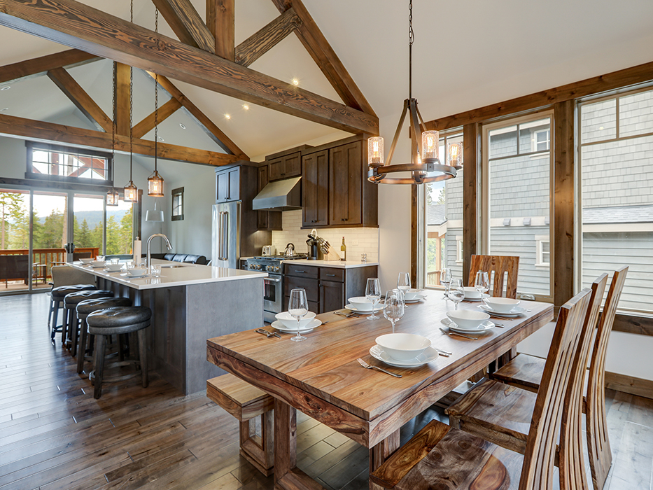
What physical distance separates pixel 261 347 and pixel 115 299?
2.59 m

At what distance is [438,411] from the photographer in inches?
95.4

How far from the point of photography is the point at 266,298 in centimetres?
536

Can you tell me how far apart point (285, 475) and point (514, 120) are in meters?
3.71

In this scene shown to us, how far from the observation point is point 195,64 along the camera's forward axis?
294 cm

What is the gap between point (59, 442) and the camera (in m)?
2.15

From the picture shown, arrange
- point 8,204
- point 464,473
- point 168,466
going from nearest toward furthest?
point 464,473, point 168,466, point 8,204

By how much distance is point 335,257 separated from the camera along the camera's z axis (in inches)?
209

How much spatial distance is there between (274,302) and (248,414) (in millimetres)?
3444

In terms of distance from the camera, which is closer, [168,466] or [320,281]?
[168,466]

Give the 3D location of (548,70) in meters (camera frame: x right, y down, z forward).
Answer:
(2.13, -1.67, 3.15)

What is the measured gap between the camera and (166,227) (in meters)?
10.0

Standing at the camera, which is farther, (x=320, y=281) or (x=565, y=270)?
(x=320, y=281)

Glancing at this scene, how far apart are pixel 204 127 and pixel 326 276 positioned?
13.5 ft

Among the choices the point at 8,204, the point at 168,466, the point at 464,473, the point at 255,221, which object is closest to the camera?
the point at 464,473

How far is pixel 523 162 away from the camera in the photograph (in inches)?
134

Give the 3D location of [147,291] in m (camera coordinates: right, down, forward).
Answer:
(-1.76, 0.46, 3.42)

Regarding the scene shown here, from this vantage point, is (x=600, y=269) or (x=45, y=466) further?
(x=600, y=269)

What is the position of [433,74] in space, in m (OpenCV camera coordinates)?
(1.21, -1.92, 3.75)

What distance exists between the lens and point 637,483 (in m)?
1.68

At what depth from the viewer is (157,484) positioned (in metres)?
1.76

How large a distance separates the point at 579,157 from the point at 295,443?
3378 millimetres

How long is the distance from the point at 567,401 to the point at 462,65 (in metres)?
3.42
